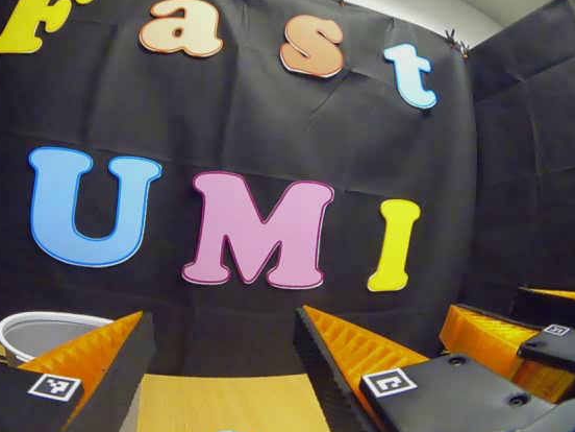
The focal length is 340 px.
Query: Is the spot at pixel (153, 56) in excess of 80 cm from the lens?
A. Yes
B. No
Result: B.
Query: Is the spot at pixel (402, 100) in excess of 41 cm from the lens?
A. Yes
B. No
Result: A.
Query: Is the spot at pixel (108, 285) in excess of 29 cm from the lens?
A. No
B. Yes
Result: B.
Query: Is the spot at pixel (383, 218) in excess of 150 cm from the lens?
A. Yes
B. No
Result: B.
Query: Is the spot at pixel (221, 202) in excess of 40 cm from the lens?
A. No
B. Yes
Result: B.
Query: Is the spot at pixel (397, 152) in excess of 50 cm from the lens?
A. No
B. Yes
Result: B.
